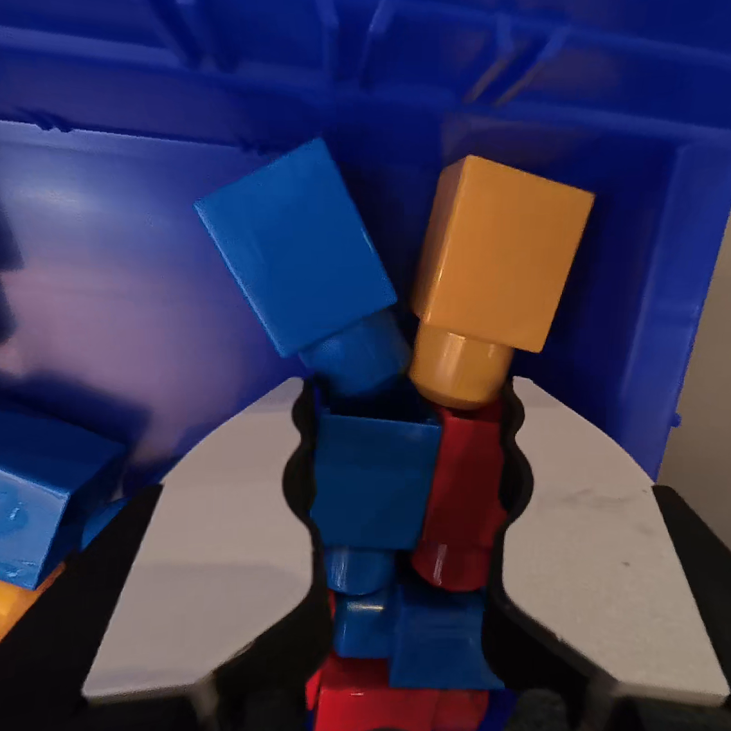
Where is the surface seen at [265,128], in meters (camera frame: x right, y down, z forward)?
(-0.020, -0.050, 0.124)

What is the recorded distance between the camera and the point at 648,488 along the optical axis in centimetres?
8.3

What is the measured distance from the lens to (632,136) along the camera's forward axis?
0.100 metres

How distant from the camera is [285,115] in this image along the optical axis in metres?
0.113

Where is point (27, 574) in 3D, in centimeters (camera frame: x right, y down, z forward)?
(-8.3, 5.4, 13.2)

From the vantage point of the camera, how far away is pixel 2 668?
0.205 feet

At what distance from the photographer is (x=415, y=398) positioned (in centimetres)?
14.2

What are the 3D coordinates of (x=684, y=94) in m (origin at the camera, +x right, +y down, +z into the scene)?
(0.053, -0.043, 0.086)

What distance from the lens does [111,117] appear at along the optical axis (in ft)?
0.422

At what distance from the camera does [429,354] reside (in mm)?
127

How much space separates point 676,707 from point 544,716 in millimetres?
16

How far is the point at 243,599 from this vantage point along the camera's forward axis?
6.9 cm

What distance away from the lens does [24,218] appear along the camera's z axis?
0.147 m
